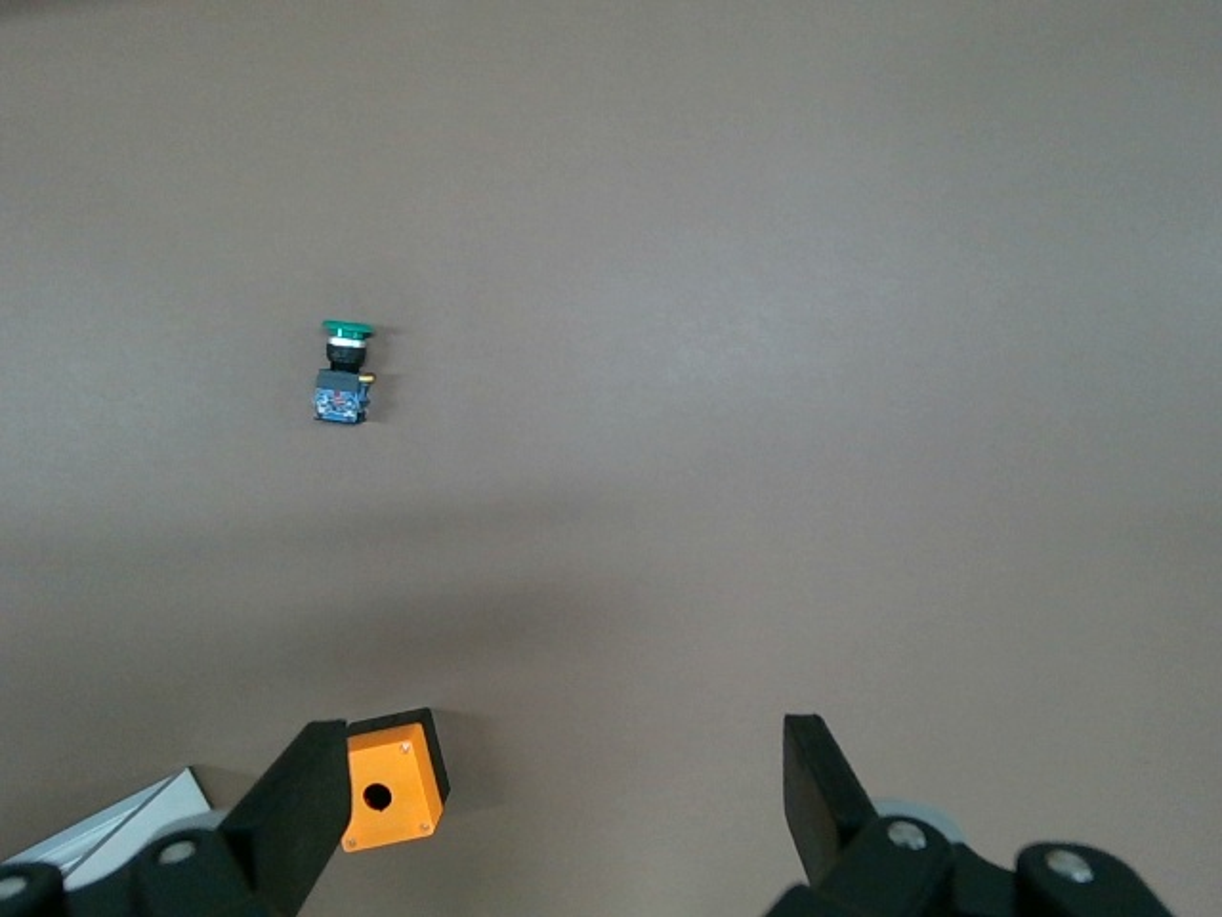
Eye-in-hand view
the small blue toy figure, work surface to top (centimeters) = 2.9
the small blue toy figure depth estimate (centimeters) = 57.0
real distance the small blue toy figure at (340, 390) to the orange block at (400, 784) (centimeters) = 30.6
